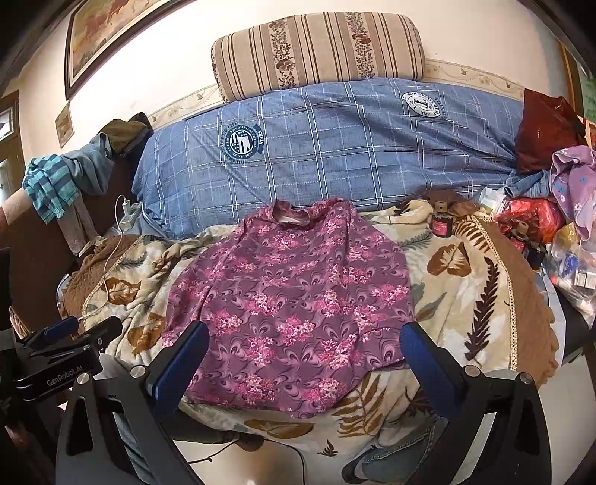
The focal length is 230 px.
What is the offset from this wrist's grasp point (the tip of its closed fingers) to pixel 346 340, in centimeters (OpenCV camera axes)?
(6.7, 9.2, 19.8)

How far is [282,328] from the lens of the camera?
1.290 ft

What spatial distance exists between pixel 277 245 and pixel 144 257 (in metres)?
0.439

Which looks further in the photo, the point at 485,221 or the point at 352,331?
the point at 485,221

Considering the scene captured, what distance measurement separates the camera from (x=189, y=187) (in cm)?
71.1

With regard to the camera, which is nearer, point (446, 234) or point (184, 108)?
point (446, 234)

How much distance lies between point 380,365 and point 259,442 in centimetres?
56.5

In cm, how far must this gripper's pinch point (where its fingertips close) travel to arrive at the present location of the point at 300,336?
26.3

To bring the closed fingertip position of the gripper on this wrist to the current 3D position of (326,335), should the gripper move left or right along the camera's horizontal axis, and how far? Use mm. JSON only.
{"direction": "right", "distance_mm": 38}

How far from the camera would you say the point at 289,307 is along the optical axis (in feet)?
1.350

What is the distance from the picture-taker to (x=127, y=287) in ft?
1.717

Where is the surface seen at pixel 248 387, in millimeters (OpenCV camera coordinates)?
(-87, 214, 321)

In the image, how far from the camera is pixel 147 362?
0.361 metres

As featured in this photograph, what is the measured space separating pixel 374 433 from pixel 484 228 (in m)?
0.526

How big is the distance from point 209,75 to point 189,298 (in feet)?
3.116

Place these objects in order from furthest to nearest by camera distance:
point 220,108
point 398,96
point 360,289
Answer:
point 220,108 → point 398,96 → point 360,289

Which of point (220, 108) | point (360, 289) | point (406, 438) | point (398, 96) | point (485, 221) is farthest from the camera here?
point (220, 108)

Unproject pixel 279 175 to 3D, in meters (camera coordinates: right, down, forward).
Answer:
(-0.068, -0.241, 0.659)

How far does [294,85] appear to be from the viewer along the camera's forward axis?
2.041ft

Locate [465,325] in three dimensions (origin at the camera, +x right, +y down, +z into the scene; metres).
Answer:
(0.281, 0.121, 0.308)

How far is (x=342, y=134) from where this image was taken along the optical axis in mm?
597

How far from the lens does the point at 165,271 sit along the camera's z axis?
0.584 metres

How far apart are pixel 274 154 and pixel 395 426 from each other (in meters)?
0.722

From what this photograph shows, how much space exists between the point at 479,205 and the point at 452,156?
167mm

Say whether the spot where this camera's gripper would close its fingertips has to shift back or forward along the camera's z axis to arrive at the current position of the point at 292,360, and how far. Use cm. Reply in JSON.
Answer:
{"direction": "forward", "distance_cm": 19.9}

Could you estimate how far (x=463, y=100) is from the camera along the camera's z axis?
48.4 cm

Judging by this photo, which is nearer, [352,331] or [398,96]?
[352,331]
